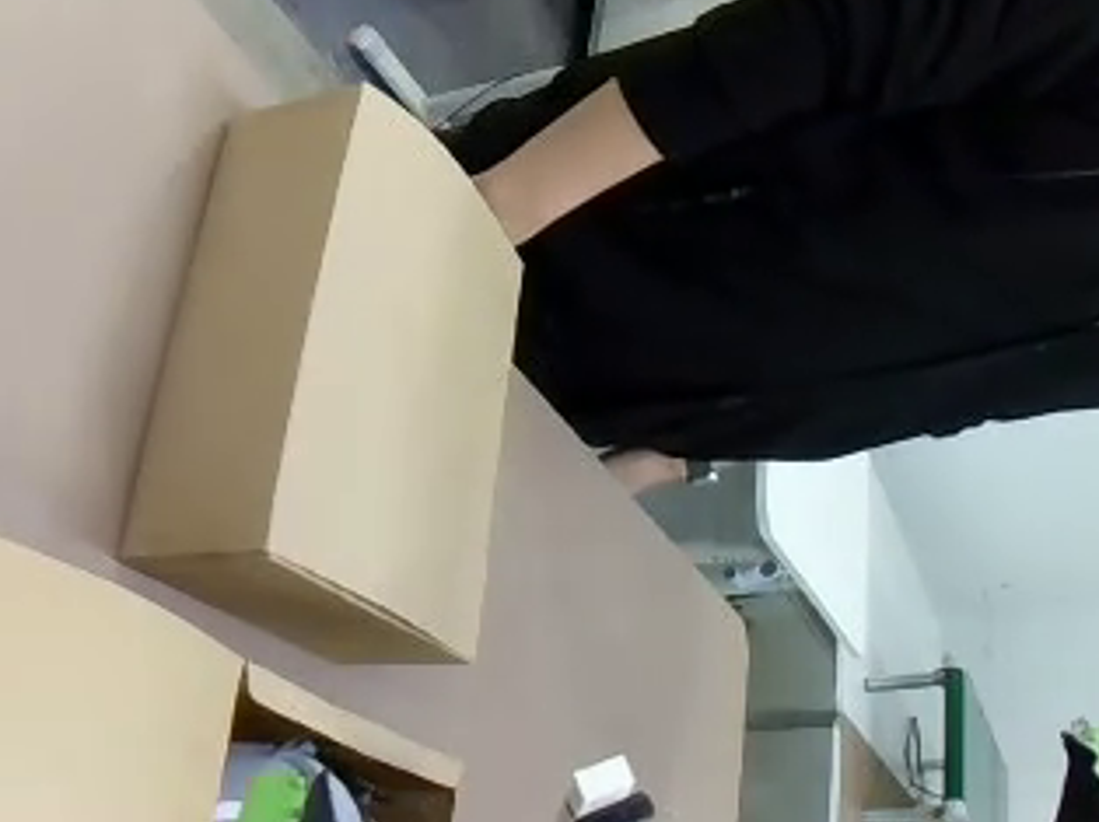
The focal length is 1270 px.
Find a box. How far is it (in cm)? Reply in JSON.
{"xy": [313, 491], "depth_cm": 53.2}
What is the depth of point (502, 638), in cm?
86.6
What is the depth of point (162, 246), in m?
0.573
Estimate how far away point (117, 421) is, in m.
0.538
